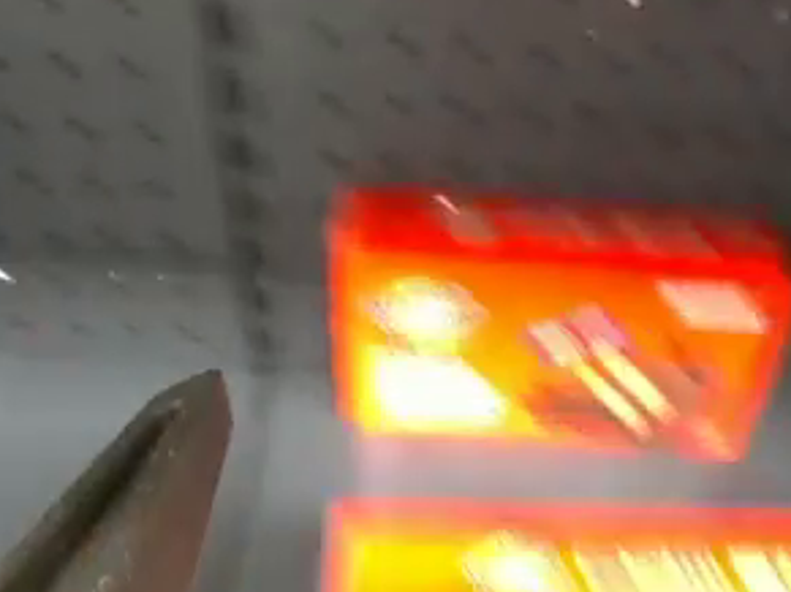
Query: So how far away from us is the orange box seen at column 574, row 324 in this picture in inches? Reply in plain English.
Result: The z-distance from the camera to the orange box seen at column 574, row 324 is 14.6 in.
Query: So how long's the orange box seen at column 574, row 324 in inches? Reply in plain English.
Result: Based on the photo, the length of the orange box seen at column 574, row 324 is estimated at 7.6 in.
Query: narrower than 9.8 in, the orange box seen at column 574, row 324?
Result: Yes
